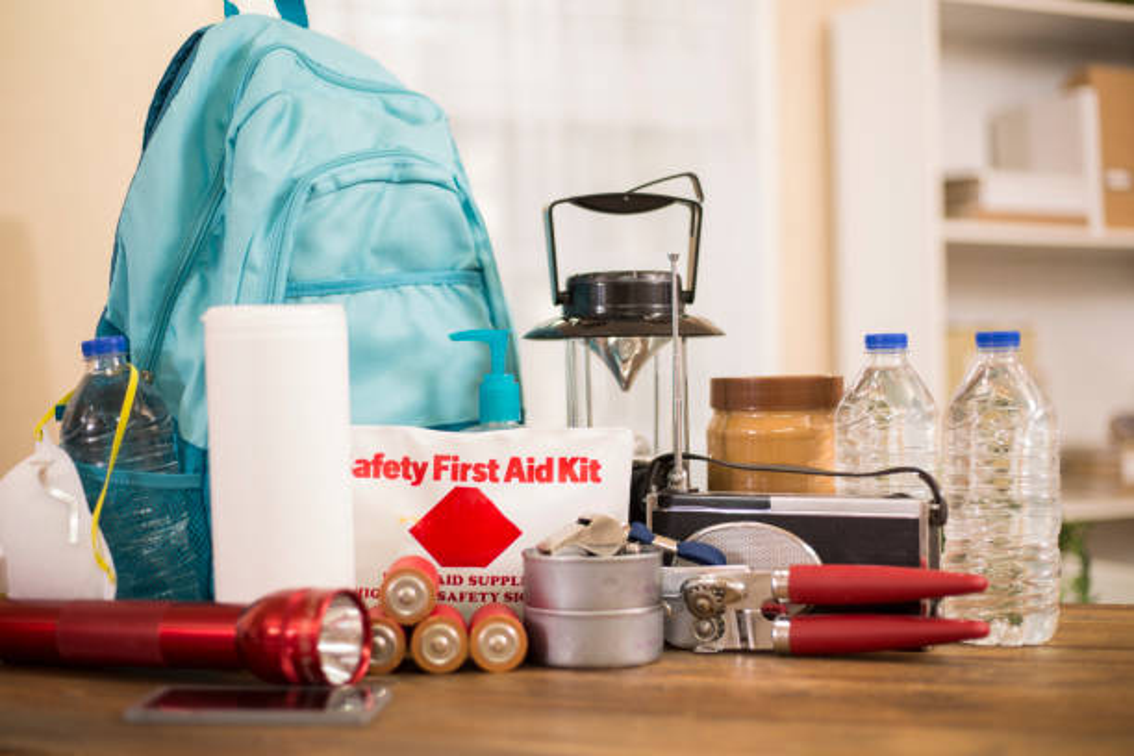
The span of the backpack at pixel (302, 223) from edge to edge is 31.0 centimetres.
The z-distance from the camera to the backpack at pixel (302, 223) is 108.6 centimetres.
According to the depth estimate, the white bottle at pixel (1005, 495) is 107.1 centimetres from the camera.
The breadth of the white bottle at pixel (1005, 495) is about 7.5 centimetres.
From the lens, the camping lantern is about 104.5 centimetres away.
